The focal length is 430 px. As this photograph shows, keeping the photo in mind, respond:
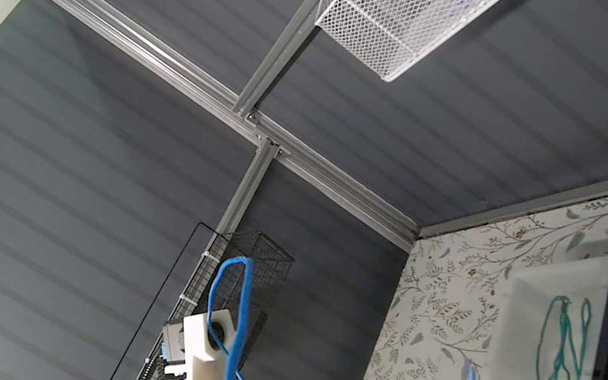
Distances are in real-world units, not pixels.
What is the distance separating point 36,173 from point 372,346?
2.478 ft

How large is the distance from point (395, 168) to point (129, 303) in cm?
56.7

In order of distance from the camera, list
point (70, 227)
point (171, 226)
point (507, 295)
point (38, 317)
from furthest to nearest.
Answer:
point (171, 226) → point (70, 227) → point (38, 317) → point (507, 295)

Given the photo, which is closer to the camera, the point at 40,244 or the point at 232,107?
the point at 40,244

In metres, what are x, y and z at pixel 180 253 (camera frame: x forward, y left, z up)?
(0.810, 0.246, -0.116)

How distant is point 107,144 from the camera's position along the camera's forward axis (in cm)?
79.6

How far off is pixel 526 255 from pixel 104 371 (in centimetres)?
71.1

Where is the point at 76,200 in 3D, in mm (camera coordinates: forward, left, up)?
(746, 425, -18)

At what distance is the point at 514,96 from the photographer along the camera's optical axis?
2.164 feet

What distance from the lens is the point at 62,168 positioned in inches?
29.44

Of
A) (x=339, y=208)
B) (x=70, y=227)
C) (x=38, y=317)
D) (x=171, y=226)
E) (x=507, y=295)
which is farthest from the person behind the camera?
(x=339, y=208)

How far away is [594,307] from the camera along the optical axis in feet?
1.63

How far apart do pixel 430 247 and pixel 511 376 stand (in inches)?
15.19

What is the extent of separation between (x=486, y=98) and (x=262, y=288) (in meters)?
0.48

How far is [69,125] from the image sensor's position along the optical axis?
77.2 centimetres

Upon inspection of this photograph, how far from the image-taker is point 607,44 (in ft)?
1.82

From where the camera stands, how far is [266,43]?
75.5 cm

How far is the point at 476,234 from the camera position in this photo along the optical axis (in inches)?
33.05

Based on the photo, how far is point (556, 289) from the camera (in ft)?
1.89

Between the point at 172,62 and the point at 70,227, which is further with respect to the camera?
the point at 172,62

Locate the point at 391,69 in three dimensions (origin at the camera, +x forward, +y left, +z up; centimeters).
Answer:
(51.1, -8.9, 12.1)

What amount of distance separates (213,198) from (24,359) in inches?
17.36

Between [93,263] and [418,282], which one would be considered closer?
[93,263]
